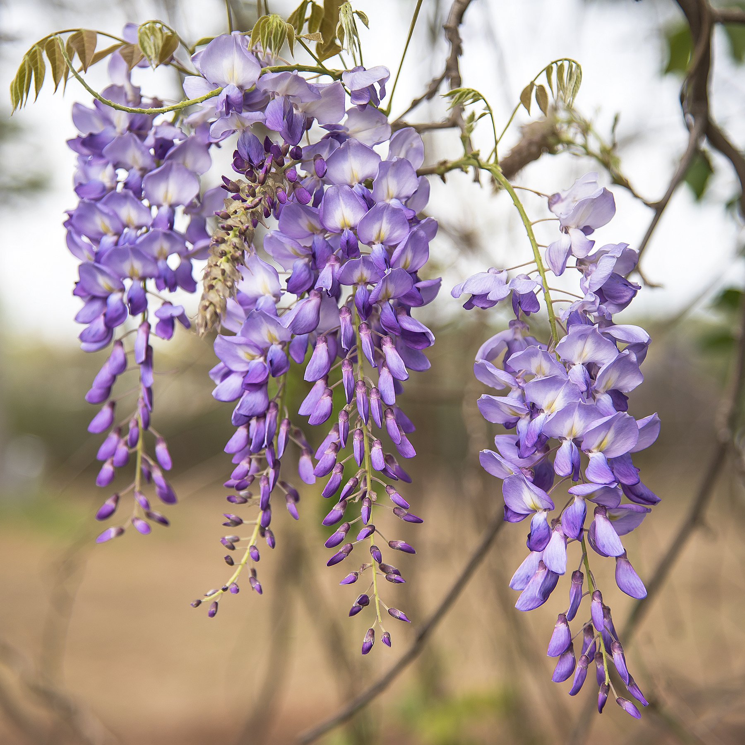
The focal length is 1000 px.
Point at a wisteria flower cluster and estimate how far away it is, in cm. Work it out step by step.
Pixel: (246, 292)
Opposite edges: (210, 42), (362, 650)
Apparent size = sqrt((362 - 210)^2 + (650 - 42)^2) = 627 px
Real size: about 27.7 cm
Depth = focal length * real size / apparent size = 1000 * 27.7 / 627 = 44.2 cm
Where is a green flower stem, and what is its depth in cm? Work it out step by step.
Pixel: (367, 454)
Opposite edges: (354, 305), (380, 626)
Apparent size = sqrt((380 - 354)^2 + (626 - 305)^2) = 322 px
Real size: about 13.9 cm
Depth = focal length * real size / apparent size = 1000 * 13.9 / 322 = 43.2 cm
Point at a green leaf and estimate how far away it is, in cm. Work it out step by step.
Pixel: (37, 68)
Opposite edges: (36, 44), (38, 97)
Apparent size = sqrt((38 - 36)^2 + (97 - 44)^2) = 53 px
Real size: about 2.6 cm
Depth = focal length * real size / apparent size = 1000 * 2.6 / 53 = 49.1 cm
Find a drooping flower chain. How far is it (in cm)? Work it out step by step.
Pixel: (579, 427)
Opposite edges: (560, 192), (601, 710)
Apparent size = sqrt((601 - 560)^2 + (710 - 192)^2) = 520 px
Real size: about 20.9 cm
Depth = focal length * real size / apparent size = 1000 * 20.9 / 520 = 40.2 cm
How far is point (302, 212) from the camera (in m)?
0.433
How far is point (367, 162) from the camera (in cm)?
43.4
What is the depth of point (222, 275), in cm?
40.5
